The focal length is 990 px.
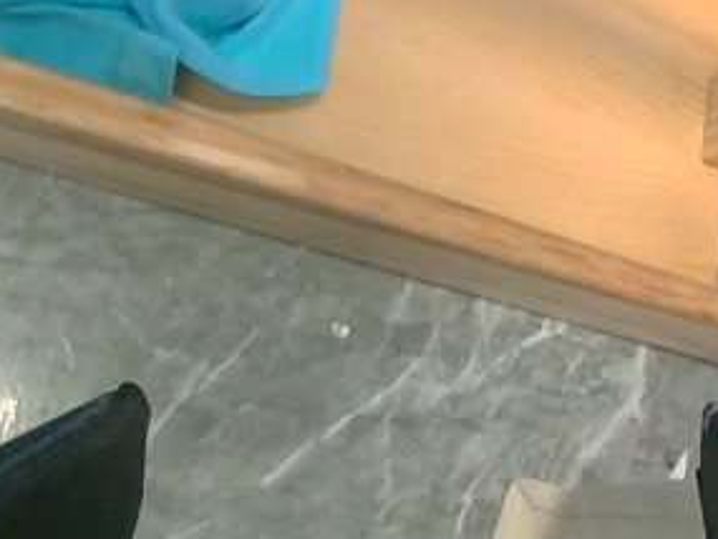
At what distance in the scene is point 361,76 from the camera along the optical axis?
41.3cm

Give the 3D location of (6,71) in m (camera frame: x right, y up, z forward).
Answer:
(-0.107, 0.060, 0.313)

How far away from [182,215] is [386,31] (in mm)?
120

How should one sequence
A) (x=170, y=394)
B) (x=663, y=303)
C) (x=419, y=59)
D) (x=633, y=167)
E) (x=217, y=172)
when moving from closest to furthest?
(x=217, y=172), (x=170, y=394), (x=663, y=303), (x=419, y=59), (x=633, y=167)

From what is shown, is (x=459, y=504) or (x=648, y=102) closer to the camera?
(x=459, y=504)

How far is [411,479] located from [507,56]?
19.3 cm

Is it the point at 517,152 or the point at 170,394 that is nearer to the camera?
the point at 170,394

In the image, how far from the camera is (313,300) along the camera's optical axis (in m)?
0.39

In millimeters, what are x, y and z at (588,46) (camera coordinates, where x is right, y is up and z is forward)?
(109, 105, 462)

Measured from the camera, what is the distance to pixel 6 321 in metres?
0.35

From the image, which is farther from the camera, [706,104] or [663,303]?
[706,104]

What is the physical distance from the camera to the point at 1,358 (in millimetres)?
346

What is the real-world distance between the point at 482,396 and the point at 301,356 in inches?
3.20

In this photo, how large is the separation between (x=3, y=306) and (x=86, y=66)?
8.6 centimetres

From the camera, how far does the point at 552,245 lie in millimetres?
377

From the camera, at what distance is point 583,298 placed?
402 mm

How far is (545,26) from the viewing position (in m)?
0.46

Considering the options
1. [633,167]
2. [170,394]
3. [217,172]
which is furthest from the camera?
[633,167]

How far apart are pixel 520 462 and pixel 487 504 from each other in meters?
0.02

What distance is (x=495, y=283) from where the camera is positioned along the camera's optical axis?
403 millimetres

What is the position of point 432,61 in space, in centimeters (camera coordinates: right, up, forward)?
(3.2, 8.9, 42.8)

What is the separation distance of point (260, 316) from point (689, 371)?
0.21m

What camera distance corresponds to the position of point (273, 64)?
0.38 meters
